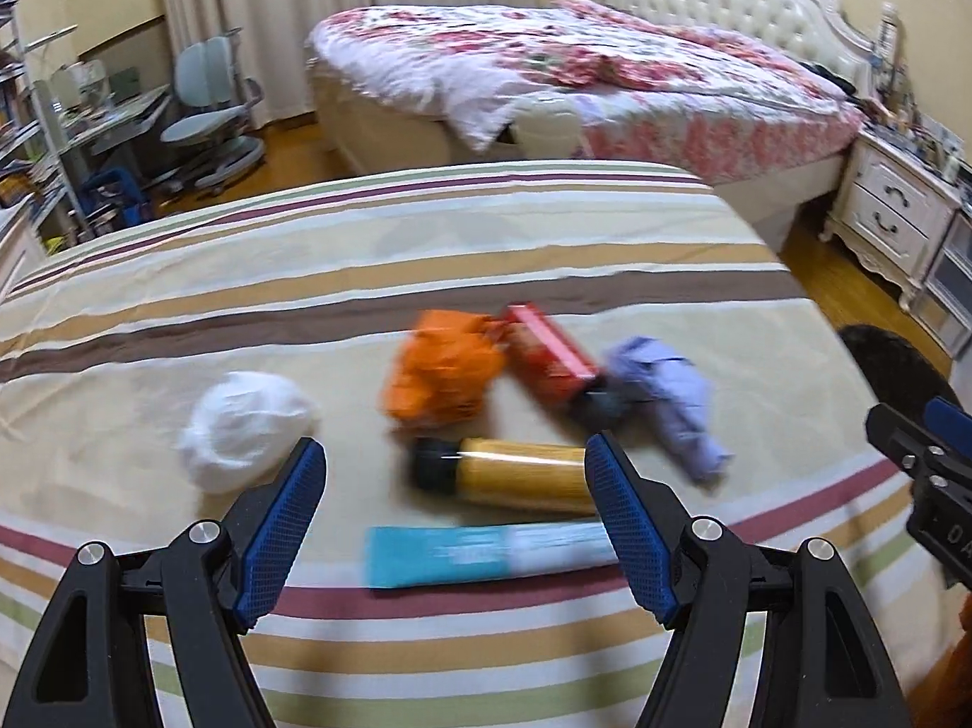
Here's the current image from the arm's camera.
Q1. The crumpled orange plastic bag seen at x=442, y=371: how long? Answer in inches.
A1. I'd put the crumpled orange plastic bag seen at x=442, y=371 at 2.1 in.

Q2. Work out how far the crumpled orange plastic bag seen at x=442, y=371 is from the camera's viewpoint. Answer in inches.
A2. It's about 5.9 in away.

Q3. How much jaw opening does the crumpled orange plastic bag seen at x=442, y=371 require? Answer in inches.
A3. About 1.3 in.

